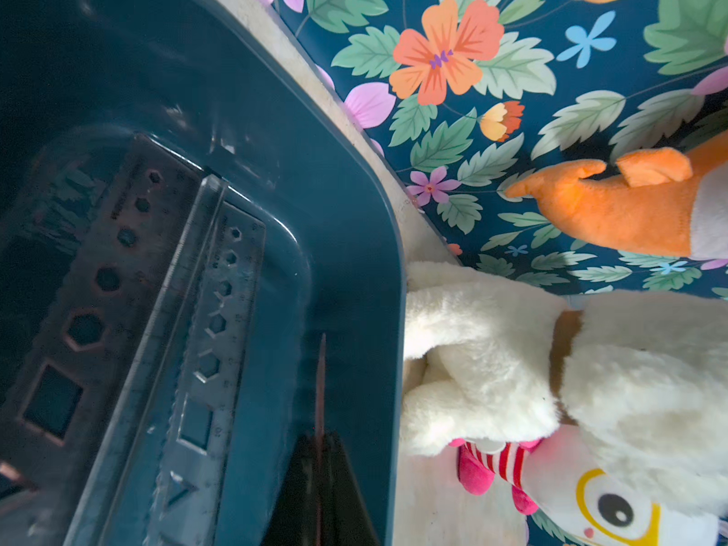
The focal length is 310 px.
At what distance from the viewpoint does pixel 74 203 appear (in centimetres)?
9.9

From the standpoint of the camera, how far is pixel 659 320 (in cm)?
18.4

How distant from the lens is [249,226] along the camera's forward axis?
0.159m

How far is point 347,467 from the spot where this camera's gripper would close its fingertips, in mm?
20

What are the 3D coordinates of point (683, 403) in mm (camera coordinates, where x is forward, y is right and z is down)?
(156, 139, 54)

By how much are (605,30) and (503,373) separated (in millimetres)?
235

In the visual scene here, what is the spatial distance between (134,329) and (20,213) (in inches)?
2.04

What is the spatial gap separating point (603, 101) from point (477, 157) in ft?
0.318

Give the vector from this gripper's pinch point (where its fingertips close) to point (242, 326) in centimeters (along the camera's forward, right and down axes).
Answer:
(5.5, -4.9, -2.5)

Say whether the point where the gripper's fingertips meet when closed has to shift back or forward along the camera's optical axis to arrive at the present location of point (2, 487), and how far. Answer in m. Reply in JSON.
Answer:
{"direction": "back", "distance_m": 0.017}

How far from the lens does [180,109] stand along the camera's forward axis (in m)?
0.116

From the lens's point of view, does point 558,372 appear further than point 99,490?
Yes

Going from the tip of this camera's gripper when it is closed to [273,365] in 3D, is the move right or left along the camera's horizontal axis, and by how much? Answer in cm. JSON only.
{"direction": "left", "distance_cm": 3.7}

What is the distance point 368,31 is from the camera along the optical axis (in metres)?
0.239

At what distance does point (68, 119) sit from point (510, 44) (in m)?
0.284

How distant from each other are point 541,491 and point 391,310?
242 mm

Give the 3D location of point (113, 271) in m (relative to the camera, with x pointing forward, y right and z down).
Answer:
(0.106, -0.098, -0.001)

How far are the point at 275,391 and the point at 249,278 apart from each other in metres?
0.060

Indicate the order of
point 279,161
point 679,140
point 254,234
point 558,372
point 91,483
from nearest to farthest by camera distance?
point 91,483, point 279,161, point 254,234, point 558,372, point 679,140

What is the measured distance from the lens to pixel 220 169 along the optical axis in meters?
0.145

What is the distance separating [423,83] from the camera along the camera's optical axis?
0.892 ft

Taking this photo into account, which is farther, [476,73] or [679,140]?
[679,140]

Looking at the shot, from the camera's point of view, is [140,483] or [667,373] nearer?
[140,483]

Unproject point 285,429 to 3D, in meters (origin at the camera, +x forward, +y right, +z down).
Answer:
(0.162, -0.044, 0.081)

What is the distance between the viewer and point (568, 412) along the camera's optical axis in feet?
0.610

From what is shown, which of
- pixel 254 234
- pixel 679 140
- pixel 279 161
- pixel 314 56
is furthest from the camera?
pixel 679 140

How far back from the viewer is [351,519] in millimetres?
61
